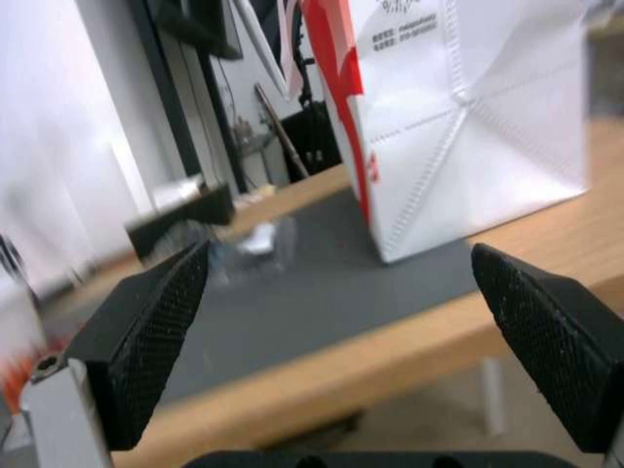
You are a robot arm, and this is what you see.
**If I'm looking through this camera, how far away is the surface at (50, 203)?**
Maybe 33.6 inches.

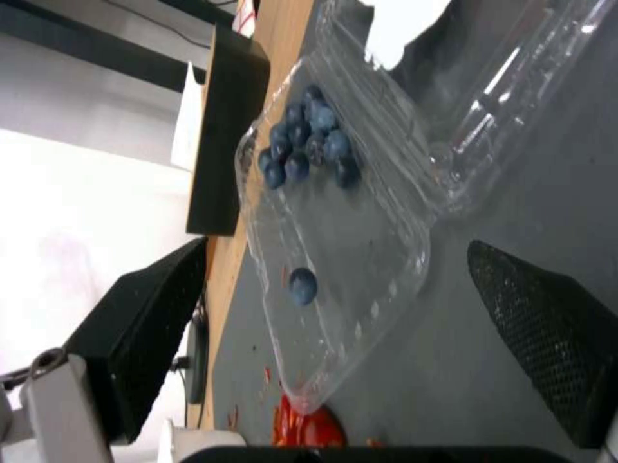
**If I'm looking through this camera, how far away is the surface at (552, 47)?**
Maybe 4.6 inches.

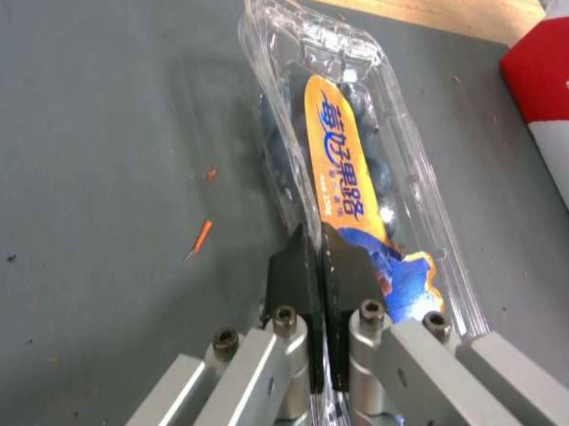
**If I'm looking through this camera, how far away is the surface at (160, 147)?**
Maybe 5.8 inches.

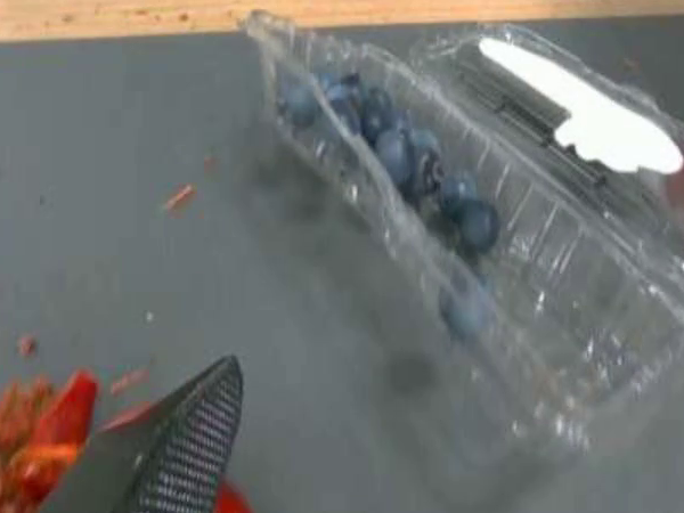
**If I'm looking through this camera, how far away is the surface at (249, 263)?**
Maybe 10.1 inches.

